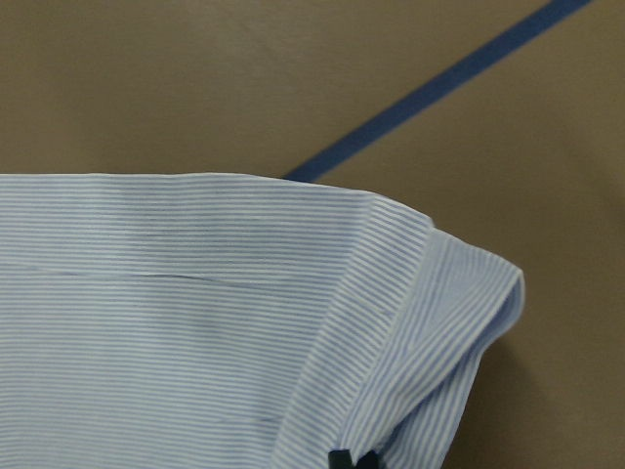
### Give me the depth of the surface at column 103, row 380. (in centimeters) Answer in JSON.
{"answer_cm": 21.8}

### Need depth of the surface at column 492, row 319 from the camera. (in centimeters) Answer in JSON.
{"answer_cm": 16.6}

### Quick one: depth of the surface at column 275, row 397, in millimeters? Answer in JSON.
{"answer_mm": 202}

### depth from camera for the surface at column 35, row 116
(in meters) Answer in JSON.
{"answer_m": 0.234}

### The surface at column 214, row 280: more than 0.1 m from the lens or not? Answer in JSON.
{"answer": true}

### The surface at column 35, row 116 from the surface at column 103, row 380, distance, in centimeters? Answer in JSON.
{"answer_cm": 13.9}

